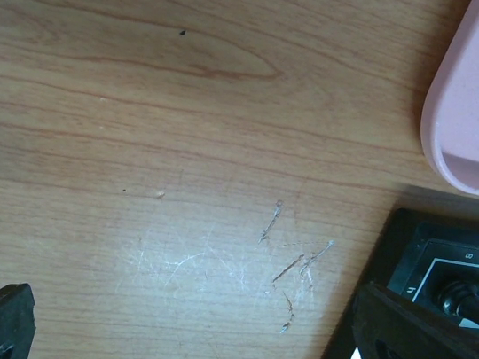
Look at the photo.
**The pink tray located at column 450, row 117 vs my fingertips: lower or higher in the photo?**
In the photo, the pink tray located at column 450, row 117 appears higher than the fingertips.

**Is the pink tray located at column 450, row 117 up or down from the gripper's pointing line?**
It's up in the gripper's frame.

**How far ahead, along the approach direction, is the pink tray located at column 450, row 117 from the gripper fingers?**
Looks like 0.063 metres.

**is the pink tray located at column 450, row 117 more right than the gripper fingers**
yes

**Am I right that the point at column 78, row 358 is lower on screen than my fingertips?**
Yes.

